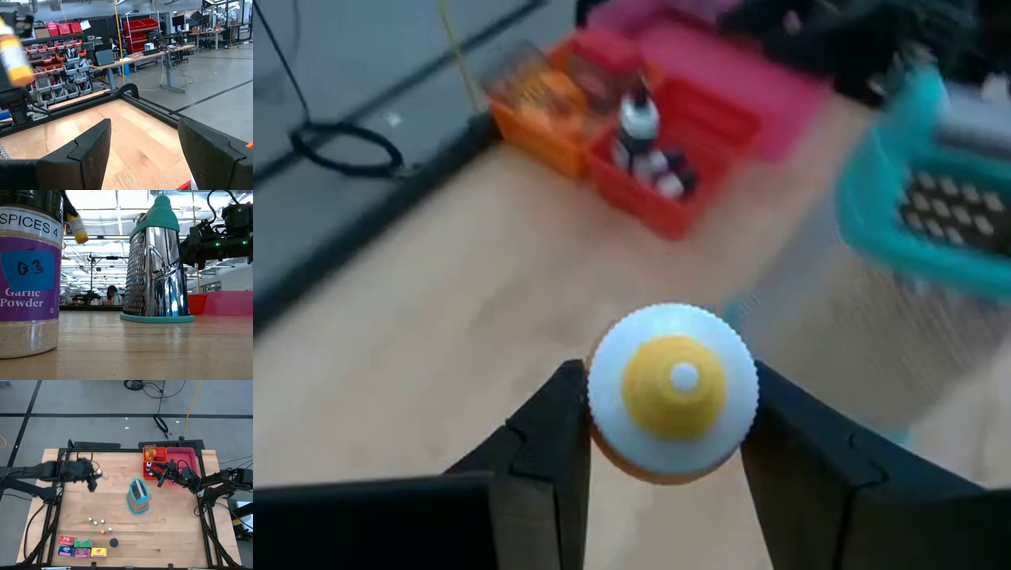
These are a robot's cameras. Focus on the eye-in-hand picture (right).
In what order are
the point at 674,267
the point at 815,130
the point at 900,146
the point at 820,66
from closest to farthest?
the point at 900,146
the point at 820,66
the point at 674,267
the point at 815,130

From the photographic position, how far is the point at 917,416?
13.24 inches

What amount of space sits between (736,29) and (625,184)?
143mm

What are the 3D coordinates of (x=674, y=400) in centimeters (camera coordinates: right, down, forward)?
(0.6, 1.7, 7.5)

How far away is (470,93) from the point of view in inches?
71.64

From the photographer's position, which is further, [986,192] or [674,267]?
[674,267]

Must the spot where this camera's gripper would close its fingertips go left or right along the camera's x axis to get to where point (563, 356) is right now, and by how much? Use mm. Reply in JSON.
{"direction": "left", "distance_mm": 60}

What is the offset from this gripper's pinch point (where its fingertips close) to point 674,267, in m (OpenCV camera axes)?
(0.029, -0.036, 0.336)

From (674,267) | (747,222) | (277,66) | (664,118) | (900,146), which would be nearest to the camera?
(900,146)

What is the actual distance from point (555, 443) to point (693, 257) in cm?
39.2

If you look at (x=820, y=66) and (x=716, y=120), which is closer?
(x=820, y=66)

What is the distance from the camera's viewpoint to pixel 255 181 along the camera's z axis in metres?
1.492

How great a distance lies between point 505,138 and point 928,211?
1.257ft

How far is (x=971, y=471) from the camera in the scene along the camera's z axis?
0.371 m

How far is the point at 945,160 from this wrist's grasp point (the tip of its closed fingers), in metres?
0.183

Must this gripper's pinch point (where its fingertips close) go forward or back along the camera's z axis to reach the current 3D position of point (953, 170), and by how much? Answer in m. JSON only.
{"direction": "forward", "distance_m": 0.116}

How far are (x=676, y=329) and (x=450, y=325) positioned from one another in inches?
13.40

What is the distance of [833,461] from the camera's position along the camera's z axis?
0.213 ft

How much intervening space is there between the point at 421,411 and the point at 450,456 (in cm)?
3.9

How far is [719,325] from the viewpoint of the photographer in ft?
0.275

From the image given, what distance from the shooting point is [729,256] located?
45.9 cm

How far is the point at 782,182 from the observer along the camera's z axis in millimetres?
521

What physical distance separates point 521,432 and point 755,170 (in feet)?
1.627

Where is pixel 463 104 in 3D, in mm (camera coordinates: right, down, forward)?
(-595, -639, 1789)

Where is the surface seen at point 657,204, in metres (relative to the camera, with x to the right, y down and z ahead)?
(0.021, -0.067, 0.432)

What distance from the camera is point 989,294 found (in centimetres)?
23.2

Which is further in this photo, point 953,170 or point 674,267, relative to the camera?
point 674,267
